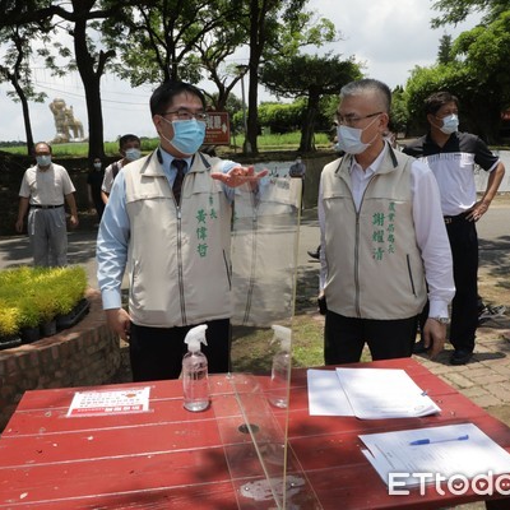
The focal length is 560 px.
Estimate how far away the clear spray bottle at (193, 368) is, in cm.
193.3
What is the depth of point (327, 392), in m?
1.94
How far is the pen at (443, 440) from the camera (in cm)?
160.8
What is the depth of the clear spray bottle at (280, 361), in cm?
143.4
